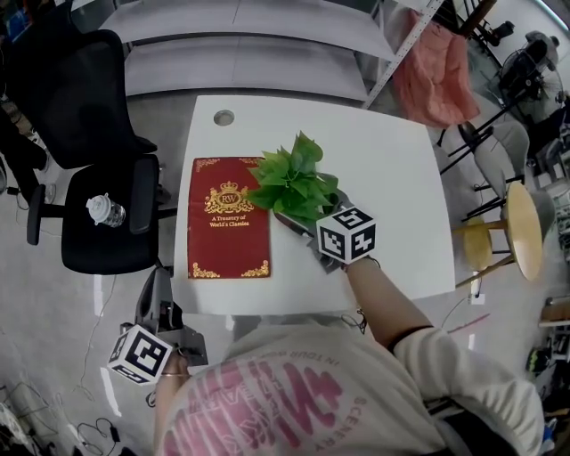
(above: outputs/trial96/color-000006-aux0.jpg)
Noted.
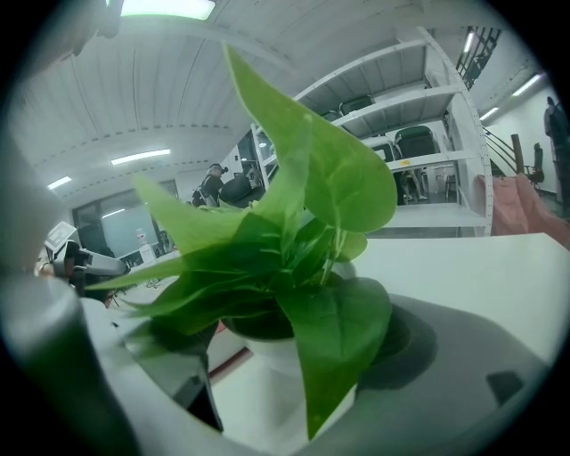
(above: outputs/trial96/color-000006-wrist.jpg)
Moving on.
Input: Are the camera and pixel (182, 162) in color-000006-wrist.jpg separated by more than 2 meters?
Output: yes
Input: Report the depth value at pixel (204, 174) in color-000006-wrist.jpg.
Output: approximately 3.73 meters
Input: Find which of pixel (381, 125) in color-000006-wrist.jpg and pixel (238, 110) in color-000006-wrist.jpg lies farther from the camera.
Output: pixel (238, 110) in color-000006-wrist.jpg
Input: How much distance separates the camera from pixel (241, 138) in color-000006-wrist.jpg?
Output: approximately 2.75 meters
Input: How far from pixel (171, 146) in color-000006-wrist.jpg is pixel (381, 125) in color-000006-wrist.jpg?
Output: approximately 3.67 meters
